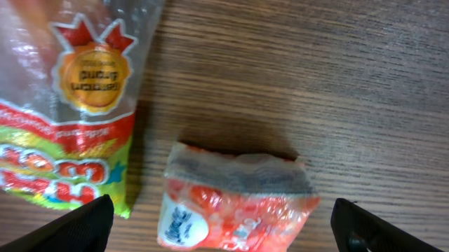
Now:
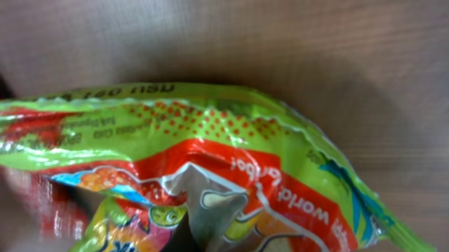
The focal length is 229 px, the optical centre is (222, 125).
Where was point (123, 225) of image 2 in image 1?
out of view
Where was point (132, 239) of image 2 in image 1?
out of view
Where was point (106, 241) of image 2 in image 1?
out of view
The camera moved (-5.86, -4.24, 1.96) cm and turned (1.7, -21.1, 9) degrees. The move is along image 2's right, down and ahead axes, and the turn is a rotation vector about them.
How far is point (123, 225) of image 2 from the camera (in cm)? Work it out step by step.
In image 1: out of view, so can't triangulate
Depth ≈ 10.2 cm
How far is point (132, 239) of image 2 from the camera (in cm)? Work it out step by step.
In image 1: out of view, so can't triangulate
Depth ≈ 10.1 cm
